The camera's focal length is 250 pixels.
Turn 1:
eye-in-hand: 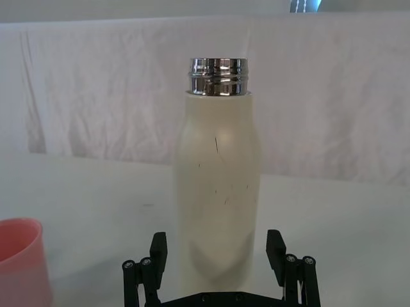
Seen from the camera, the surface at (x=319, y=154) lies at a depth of 0.549 m.
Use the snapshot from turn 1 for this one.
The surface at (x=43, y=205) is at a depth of 0.422 m.
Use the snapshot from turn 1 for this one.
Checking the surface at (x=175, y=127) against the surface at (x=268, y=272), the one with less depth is the surface at (x=268, y=272).
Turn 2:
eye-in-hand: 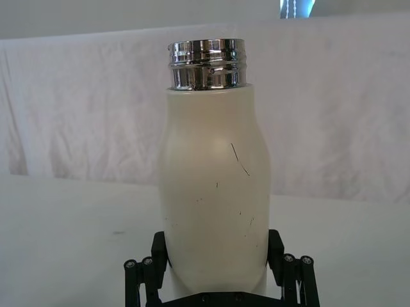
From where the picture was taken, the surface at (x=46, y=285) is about 0.271 m away.
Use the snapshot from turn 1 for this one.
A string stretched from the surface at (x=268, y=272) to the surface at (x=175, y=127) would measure 0.401 m.
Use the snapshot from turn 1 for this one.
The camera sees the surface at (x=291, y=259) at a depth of 0.149 m.
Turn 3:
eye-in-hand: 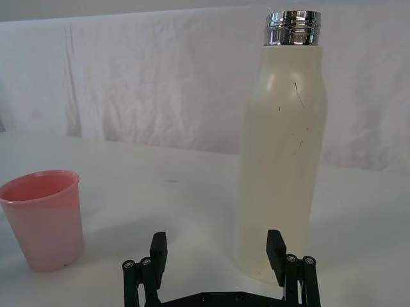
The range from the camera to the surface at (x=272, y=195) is 0.197 m.
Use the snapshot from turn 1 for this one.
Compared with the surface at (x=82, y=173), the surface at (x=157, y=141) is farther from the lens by 0.083 m.
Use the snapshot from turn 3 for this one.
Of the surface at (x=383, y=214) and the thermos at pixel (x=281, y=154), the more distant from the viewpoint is the surface at (x=383, y=214).
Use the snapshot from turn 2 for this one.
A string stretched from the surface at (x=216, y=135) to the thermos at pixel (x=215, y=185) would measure 0.025 m.
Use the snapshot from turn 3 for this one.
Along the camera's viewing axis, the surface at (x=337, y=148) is 0.545 m out.
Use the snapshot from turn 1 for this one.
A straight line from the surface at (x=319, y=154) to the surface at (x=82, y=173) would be 0.515 m long.
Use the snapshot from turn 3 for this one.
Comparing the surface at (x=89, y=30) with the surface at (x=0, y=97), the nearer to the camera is the surface at (x=89, y=30).
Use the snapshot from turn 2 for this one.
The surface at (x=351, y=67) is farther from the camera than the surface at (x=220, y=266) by 0.292 m.
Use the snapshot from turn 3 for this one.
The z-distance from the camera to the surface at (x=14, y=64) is 0.750 m.
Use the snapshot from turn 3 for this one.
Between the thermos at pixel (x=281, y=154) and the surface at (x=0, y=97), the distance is 0.978 m.
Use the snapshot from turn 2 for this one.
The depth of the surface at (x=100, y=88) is 0.549 m.
